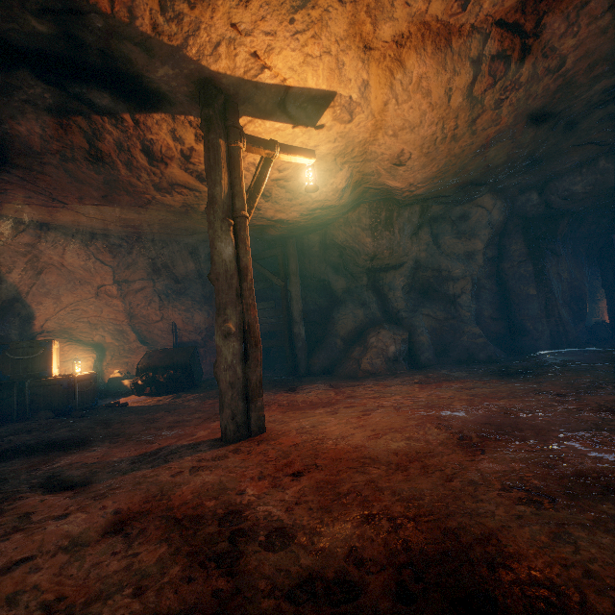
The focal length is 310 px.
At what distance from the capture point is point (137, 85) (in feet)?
14.4

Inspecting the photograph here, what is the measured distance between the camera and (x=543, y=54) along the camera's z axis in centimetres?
453

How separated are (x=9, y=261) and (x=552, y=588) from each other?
12510 millimetres

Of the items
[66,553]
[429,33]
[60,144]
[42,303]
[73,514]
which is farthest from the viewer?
[42,303]

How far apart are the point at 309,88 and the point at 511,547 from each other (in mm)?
5753

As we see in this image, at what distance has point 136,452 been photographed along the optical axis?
378 cm

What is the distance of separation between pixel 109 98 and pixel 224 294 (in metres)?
3.53

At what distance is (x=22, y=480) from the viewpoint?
311 cm

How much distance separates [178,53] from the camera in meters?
3.80

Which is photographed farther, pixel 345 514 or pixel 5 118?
pixel 5 118

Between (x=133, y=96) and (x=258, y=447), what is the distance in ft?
17.3

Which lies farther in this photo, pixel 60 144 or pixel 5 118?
pixel 60 144

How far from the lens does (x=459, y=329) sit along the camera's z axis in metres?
9.70

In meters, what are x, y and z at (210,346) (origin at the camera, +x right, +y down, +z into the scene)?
(-3.92, 1.58, 12.48)

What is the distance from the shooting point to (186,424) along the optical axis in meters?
4.91

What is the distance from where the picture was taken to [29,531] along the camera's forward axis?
6.70 feet

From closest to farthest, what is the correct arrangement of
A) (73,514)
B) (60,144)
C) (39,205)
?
(73,514), (60,144), (39,205)

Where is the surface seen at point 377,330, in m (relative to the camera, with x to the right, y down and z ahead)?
(1.99, 0.65, 8.80)

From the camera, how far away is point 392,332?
8891mm

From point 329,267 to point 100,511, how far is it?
9.49 m

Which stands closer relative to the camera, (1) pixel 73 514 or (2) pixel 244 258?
(1) pixel 73 514

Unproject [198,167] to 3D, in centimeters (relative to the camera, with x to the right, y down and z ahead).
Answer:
(-212, -272, 599)

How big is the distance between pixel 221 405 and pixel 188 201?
4.84m
